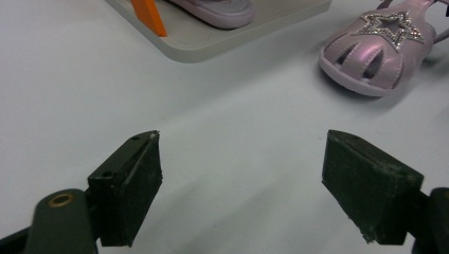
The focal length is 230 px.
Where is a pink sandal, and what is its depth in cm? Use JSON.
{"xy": [373, 54], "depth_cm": 16.5}
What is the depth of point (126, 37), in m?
0.207
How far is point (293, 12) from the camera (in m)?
0.255
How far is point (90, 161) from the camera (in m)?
0.129
